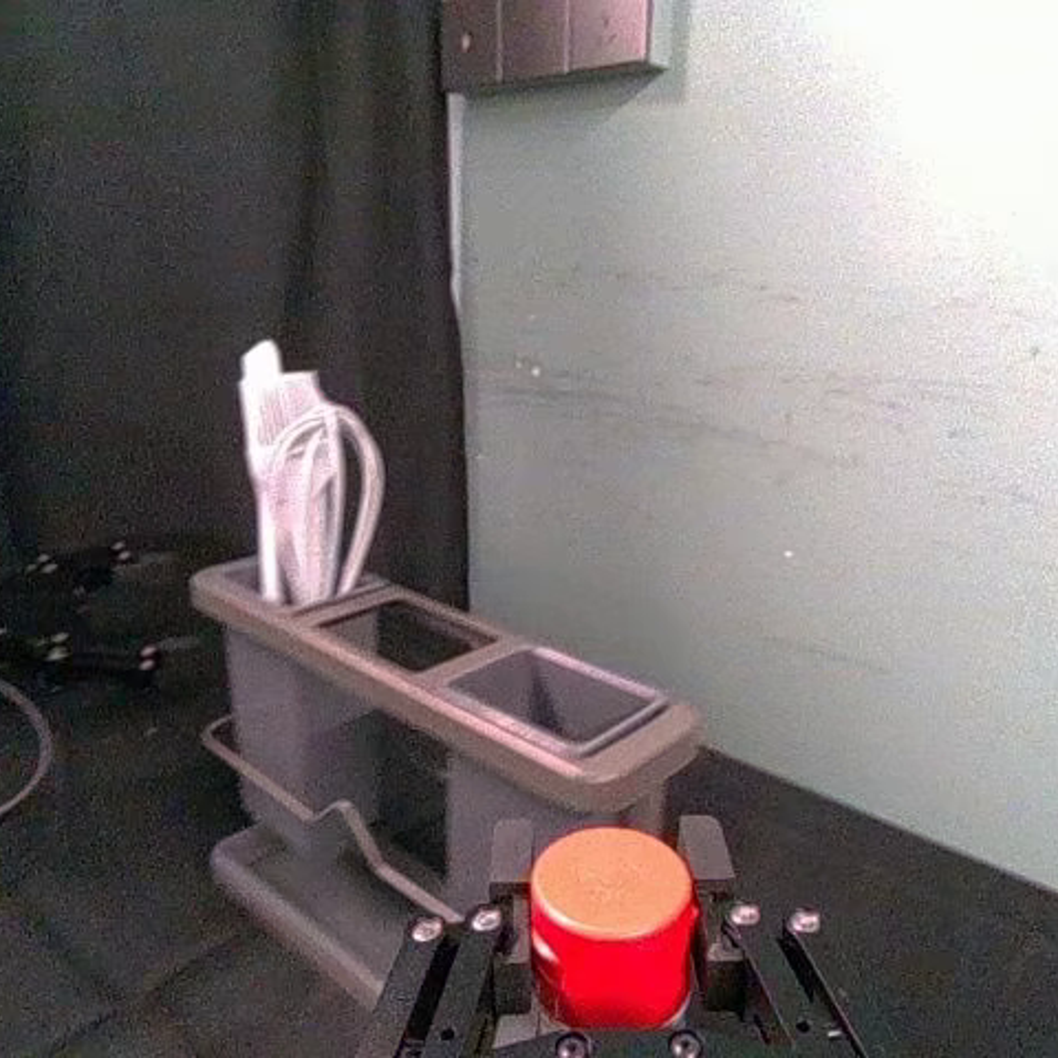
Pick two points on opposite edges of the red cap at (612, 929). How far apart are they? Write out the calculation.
True span ~ 2.5 cm
Edges: (530, 929), (695, 929)
Span in the image = 695 - 530 = 165 px
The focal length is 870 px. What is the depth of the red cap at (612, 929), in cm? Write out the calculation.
Distance = focal length * true span / span in the image = 870 * 2.5 / 165 = 13.2 cm
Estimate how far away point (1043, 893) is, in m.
0.45
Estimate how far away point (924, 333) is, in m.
0.72
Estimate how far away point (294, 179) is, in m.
0.90
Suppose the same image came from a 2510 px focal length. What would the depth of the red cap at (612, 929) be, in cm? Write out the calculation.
Distance = focal length * true span / span in the image = 2510 * 2.5 / 165 = 38.0 cm
